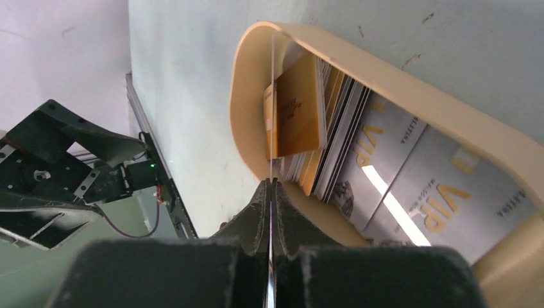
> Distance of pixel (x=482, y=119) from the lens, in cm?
Estimated at 10.3 centimeters.
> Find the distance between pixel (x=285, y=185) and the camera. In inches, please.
7.4 inches, roughly.
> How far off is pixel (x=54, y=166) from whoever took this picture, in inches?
It's roughly 12.3 inches from the lens.
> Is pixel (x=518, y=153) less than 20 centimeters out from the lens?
yes
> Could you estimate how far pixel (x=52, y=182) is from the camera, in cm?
I'd estimate 30.2 centimeters.
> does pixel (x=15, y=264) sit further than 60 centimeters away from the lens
yes
